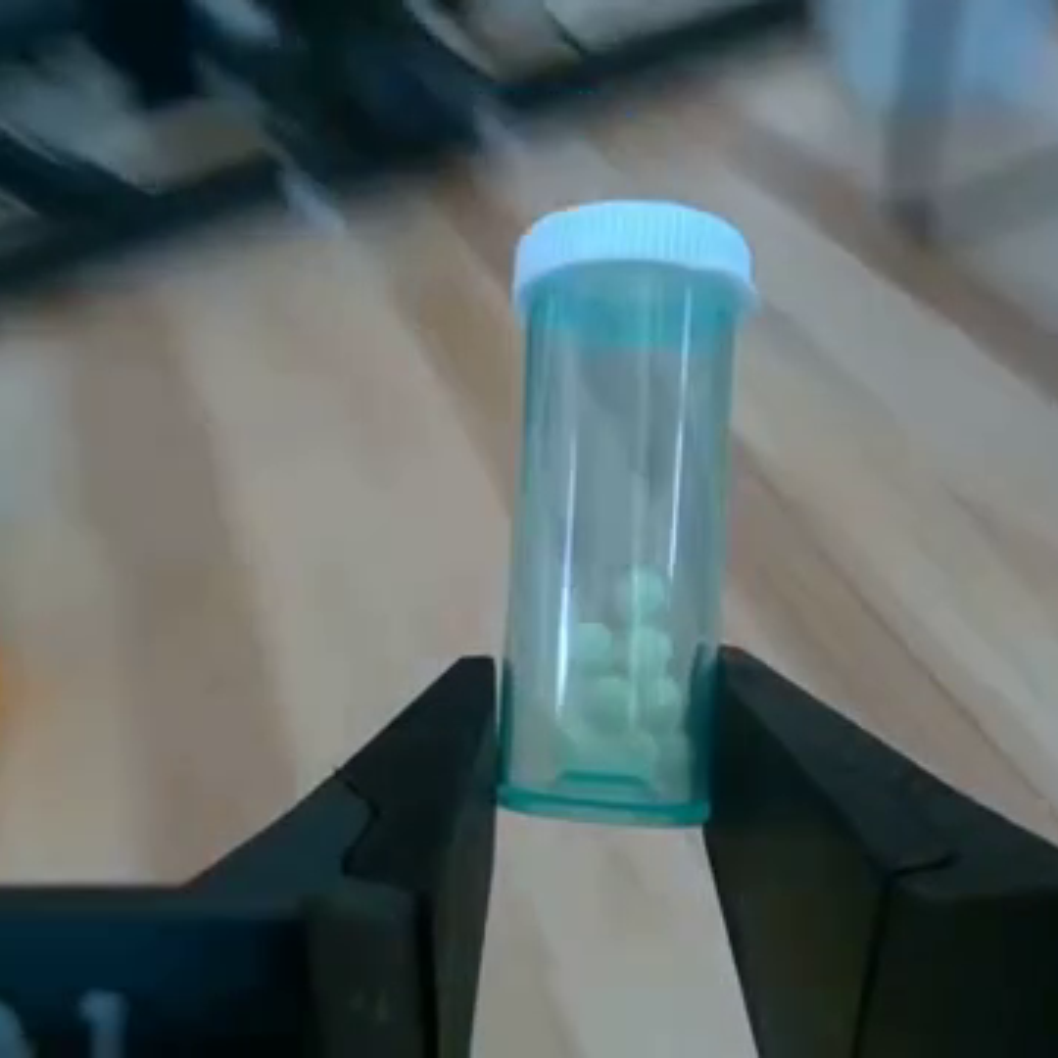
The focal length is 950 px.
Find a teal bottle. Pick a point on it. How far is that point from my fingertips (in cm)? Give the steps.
Where the fingertips would meet: pixel (591, 696), depth ≈ 10.9 cm
Teal bottle: pixel (624, 533), depth ≈ 10.3 cm
Forward = object depth − fingertip depth = 10.3 − 10.9 = -0.6 cm
Right of the fingertips ≈ 0.3 cm
Down from the fingertips ≈ -1.9 cm
Straight-line distance = √(forward² + right² + down²) = √((-0.6)² + 0.3² + (-1.9)²) = 2.0 cm
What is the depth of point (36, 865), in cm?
25.0
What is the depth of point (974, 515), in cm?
27.8
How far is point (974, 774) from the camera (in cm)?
22.4
